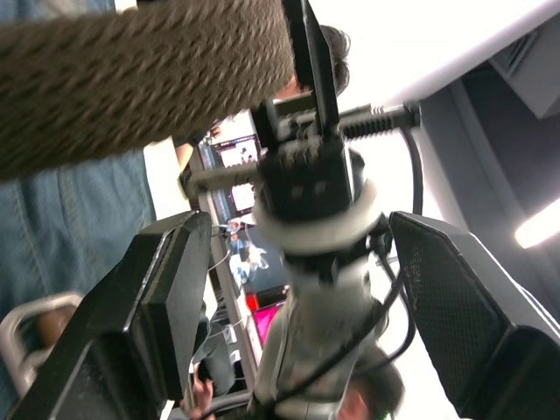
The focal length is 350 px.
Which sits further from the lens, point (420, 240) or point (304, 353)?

point (304, 353)

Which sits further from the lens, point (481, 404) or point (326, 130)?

point (326, 130)

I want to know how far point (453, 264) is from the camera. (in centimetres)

6.9

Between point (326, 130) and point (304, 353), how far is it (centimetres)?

15.1

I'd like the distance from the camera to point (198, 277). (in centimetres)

8.2

